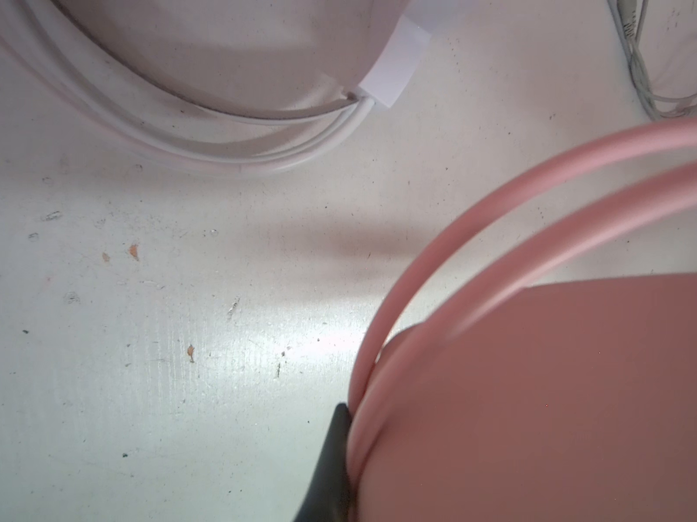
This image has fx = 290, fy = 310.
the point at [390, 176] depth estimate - 20.9cm
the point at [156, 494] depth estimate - 19.2cm
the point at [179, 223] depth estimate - 16.4cm
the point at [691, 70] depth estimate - 33.6cm
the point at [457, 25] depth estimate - 20.4cm
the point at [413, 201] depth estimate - 22.1cm
